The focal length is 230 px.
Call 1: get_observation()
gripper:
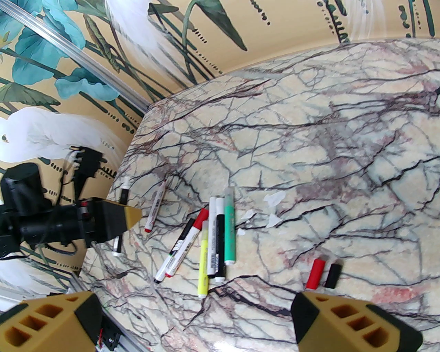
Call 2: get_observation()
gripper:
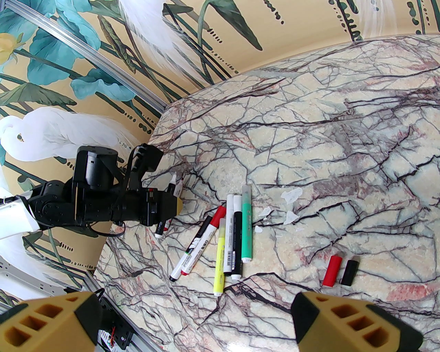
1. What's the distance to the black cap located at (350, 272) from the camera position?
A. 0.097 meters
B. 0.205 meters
B
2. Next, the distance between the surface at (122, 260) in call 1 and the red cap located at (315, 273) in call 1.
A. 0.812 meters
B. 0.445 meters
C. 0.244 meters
B
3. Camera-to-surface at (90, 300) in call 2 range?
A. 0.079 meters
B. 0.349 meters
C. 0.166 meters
A
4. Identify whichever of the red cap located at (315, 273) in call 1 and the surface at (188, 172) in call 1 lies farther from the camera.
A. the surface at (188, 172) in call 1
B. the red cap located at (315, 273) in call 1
A
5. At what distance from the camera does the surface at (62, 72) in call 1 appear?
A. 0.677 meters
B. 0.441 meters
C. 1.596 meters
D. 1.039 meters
A
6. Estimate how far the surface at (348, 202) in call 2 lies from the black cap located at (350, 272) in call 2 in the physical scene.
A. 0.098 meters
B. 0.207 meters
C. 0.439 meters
A
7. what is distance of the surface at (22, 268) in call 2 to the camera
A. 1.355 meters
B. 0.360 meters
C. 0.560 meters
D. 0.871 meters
C
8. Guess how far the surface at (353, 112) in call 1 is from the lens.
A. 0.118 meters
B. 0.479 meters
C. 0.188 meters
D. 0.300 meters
D
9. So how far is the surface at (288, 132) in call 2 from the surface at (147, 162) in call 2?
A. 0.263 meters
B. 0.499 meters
A
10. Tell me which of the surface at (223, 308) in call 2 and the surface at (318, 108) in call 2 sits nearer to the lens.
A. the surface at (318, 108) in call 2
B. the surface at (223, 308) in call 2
B
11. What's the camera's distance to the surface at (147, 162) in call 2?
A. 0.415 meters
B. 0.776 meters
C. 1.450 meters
A
